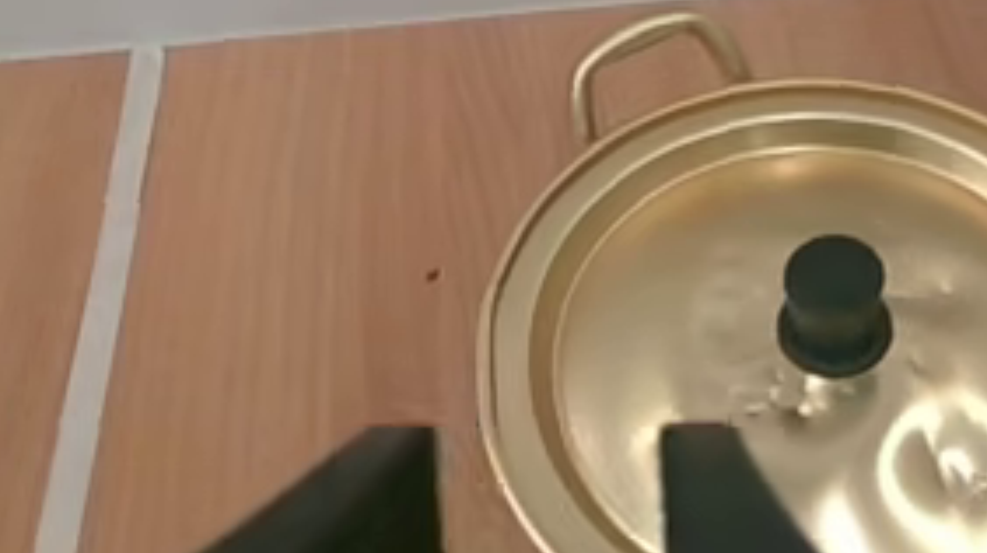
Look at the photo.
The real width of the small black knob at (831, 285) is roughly 2.2 centimeters.
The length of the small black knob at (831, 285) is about 3.3 centimeters.
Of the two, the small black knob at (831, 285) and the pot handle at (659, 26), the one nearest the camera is the small black knob.
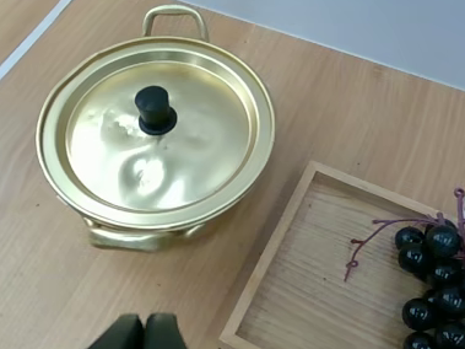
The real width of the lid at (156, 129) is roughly 16.6 centimeters.
